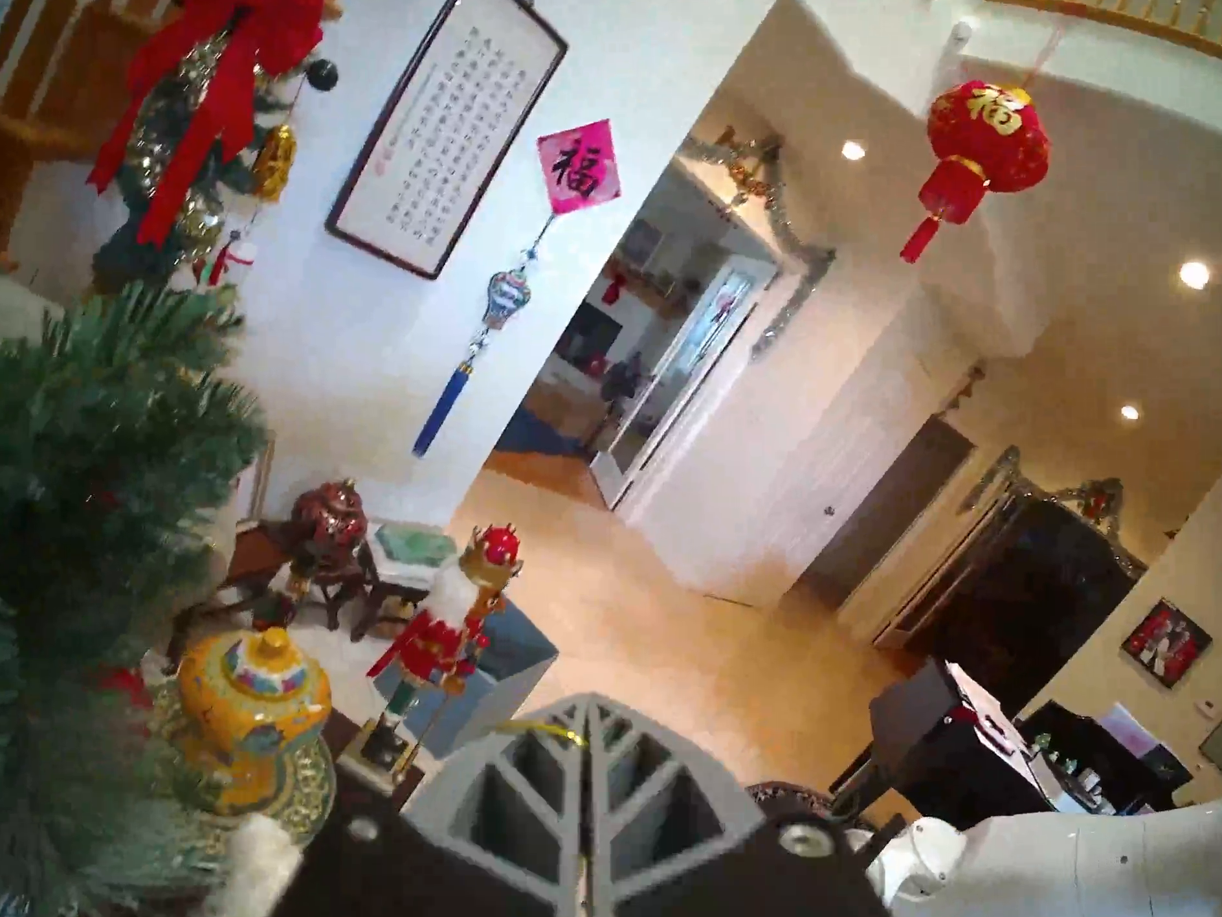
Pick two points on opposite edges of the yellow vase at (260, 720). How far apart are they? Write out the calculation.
True size ≈ 12.6 cm
Endpoints: (191, 724), (327, 717)
Size in the image = √((327 − 191)² + (724 − 717)²) = 136 px
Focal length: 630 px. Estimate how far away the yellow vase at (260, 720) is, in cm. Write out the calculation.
Distance from the camera = focal length × true size / size in the image = 630 × 12.6 / 136 = 58.4 cm
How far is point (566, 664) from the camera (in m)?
2.62
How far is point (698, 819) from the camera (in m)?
0.09
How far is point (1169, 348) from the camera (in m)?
2.58
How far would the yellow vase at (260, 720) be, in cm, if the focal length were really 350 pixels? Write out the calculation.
Distance from the camera = focal length × true size / size in the image = 350 × 12.6 / 136 = 32.4 cm
